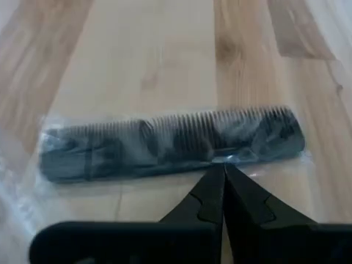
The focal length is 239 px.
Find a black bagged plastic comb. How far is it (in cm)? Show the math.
Pixel: (171, 144)
Opposite edges: (40, 158), (302, 129)
Apparent size = √((302 - 40)² + (158 - 129)²) = 264 px
Physical size ≈ 12.6 cm
Distance = focal length · physical size / apparent size = 239 · 12.6 / 264 = 11.4 cm
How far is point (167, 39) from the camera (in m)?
0.152
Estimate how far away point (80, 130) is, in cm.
11.4
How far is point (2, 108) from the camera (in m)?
0.117
